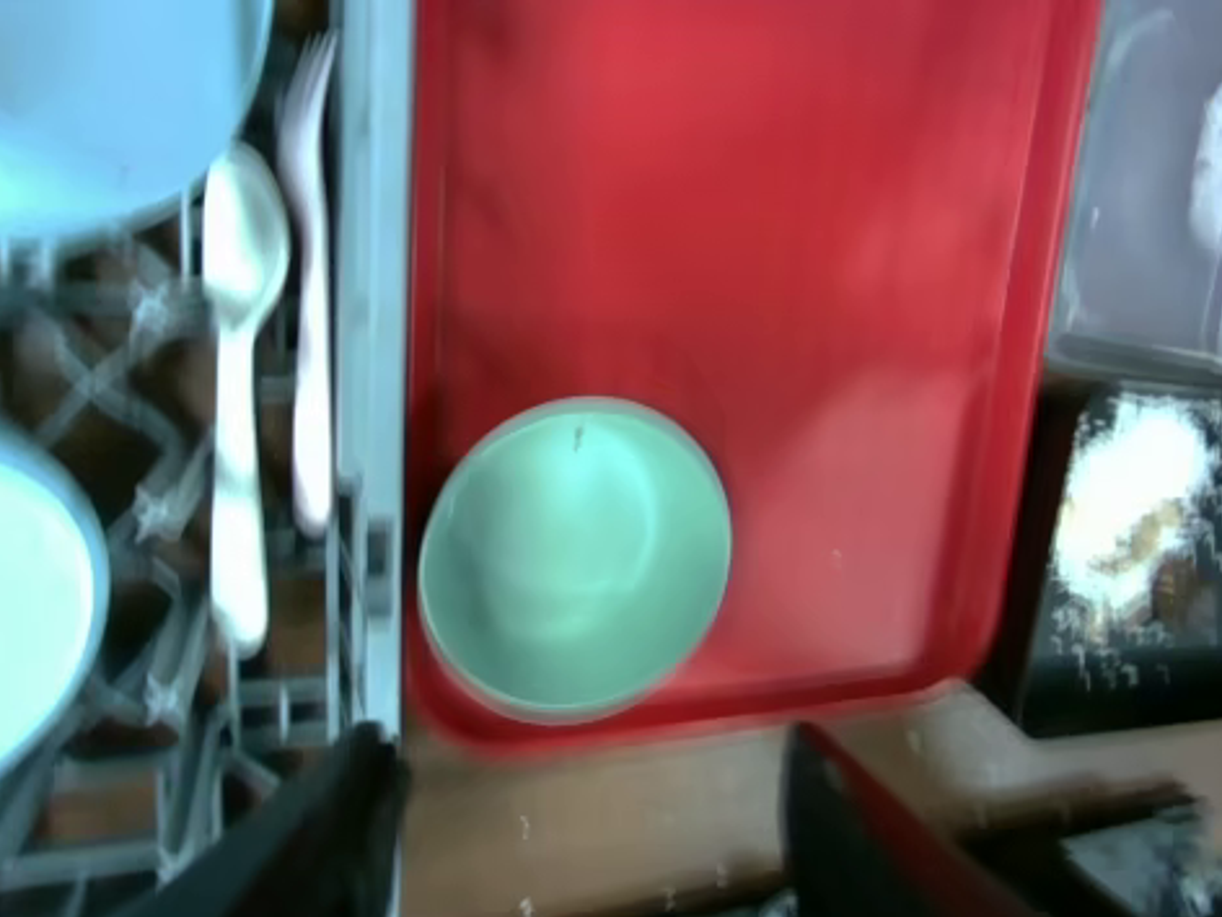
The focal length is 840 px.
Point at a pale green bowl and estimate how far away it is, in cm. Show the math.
Position in the image: (578, 529)
Edges: (459, 674), (692, 442)
Span in the image = √((692 - 459)² + (674 - 442)²) = 329 px
Real span ≈ 12.9 cm
Depth = focal length × real span / span in the image = 840 × 12.9 / 329 = 32.9 cm
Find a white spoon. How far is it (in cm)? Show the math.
Position in the image: (244, 218)
Edges: (247, 146), (247, 654)
Span in the image = 654 - 146 = 508 px
Real span ≈ 16.3 cm
Depth = focal length × real span / span in the image = 840 × 16.3 / 508 = 27.0 cm
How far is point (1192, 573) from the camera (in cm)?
48.0
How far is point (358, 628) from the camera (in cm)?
24.1
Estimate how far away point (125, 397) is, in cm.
28.0
